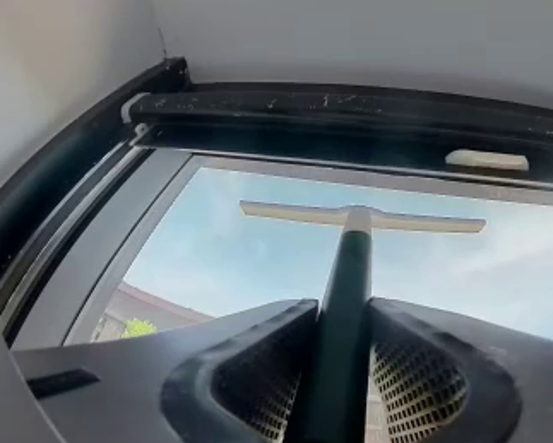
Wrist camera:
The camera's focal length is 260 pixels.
**Point to a handle, then give the depth in millimetres. Don't guess: give 'N/A' if it isn't shown.**
(332,329), 103 millimetres

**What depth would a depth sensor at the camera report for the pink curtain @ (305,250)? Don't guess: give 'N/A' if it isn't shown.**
N/A

**Find the blade. Give the pixel, then the depth in millimetres. Don't guess: give 'N/A' if it isn't shown.**
(362,219), 151 millimetres

